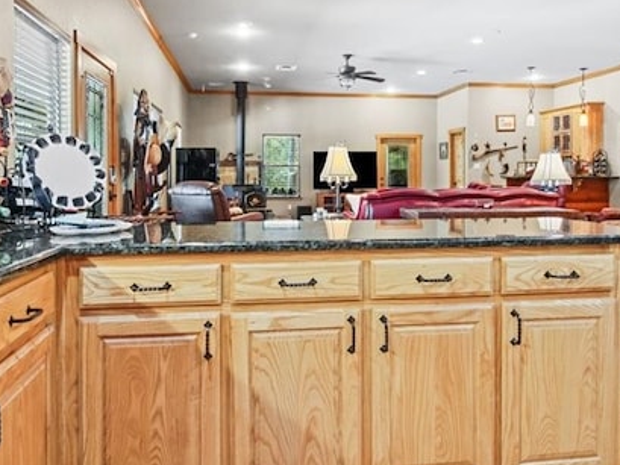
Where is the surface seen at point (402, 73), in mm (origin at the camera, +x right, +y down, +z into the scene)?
(1562, -2695, 9659)

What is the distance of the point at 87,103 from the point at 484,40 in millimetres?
5402

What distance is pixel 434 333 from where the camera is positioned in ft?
6.36

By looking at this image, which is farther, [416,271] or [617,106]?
[617,106]

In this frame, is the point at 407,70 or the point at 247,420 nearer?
the point at 247,420

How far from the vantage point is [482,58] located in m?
8.50

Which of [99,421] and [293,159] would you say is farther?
[293,159]

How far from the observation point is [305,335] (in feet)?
6.13

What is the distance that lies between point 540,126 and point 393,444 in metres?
10.3

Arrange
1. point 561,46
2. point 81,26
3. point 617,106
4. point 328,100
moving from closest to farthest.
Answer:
point 81,26, point 561,46, point 617,106, point 328,100

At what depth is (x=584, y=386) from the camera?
2.04 meters

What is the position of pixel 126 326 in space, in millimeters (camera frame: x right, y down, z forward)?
(-558, 283, 1786)

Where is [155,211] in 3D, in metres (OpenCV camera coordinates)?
(-1.55, -0.22, 5.82)

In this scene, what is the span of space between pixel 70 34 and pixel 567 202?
8.27 metres

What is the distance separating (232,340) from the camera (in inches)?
72.1

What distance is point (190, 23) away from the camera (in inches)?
252

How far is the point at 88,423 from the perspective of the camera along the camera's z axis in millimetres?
1806

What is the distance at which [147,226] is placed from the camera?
236cm

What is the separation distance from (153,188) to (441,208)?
281cm

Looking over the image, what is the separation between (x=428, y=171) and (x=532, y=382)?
1060 centimetres

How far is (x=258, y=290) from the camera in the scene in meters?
1.82

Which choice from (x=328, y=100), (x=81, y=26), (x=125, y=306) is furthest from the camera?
(x=328, y=100)

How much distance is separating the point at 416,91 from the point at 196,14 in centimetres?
654
